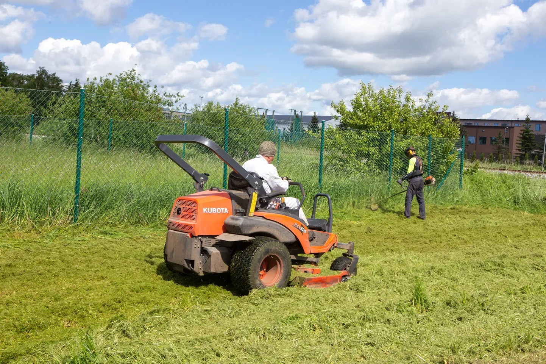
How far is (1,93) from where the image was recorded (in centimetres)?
790

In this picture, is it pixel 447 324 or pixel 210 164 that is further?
pixel 210 164

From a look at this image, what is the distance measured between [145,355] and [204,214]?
1878 mm

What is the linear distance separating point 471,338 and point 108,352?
269 cm

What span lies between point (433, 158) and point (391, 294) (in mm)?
11142

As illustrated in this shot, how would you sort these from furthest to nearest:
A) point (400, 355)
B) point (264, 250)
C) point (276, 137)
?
point (276, 137), point (264, 250), point (400, 355)

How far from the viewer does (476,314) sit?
4367mm

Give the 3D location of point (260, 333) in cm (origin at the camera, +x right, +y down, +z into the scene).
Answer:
(-10, 118, 384)

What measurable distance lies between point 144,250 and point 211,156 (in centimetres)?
274

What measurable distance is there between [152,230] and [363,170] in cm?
668

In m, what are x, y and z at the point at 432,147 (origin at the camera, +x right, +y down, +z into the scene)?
(4.88, -1.07, 15.18)

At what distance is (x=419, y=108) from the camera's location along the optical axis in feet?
51.3

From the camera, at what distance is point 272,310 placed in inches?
178

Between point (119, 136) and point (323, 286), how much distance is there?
4768 millimetres

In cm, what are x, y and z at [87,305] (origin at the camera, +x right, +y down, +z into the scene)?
(-175, 116, 466)

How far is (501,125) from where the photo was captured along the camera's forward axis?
69875 millimetres

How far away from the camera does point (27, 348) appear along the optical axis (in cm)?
364

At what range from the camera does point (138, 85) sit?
22422 mm

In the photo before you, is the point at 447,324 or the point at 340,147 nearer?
the point at 447,324

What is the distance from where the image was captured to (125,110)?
29.4 ft

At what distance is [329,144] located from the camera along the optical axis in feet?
41.8

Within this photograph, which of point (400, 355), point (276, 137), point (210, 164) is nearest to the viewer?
point (400, 355)

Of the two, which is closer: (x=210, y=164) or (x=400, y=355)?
(x=400, y=355)
